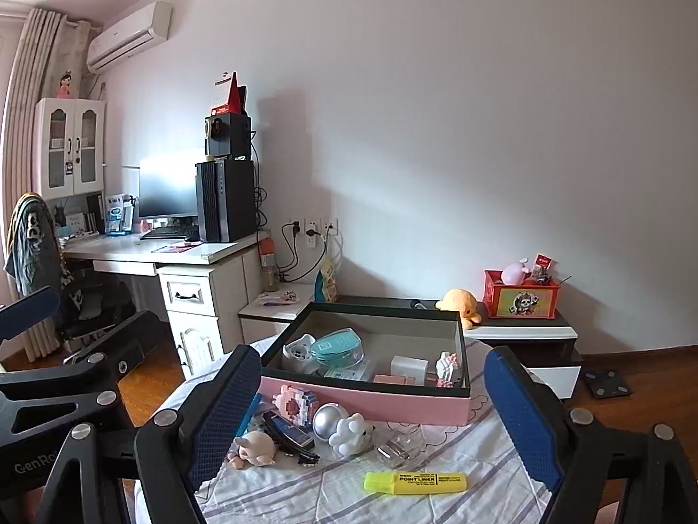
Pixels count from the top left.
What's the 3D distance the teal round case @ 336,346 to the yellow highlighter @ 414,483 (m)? Approximately 0.218 m
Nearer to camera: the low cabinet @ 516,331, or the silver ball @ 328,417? The silver ball
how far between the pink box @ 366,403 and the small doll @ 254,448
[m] Approximately 0.148 m
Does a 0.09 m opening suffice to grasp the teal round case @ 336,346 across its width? Yep
